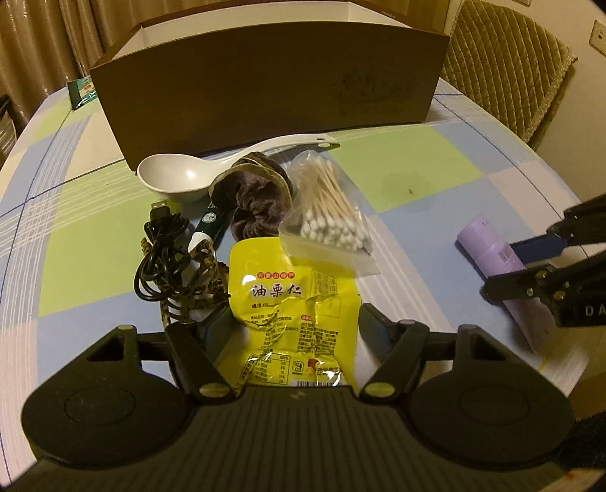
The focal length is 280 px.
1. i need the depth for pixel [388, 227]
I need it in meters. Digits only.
0.204
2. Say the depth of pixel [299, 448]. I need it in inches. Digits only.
1.7
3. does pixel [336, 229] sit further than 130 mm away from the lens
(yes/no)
Yes.
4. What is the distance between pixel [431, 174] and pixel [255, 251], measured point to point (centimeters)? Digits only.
18.6
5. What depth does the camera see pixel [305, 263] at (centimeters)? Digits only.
15.4
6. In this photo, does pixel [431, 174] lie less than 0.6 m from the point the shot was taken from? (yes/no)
Yes.
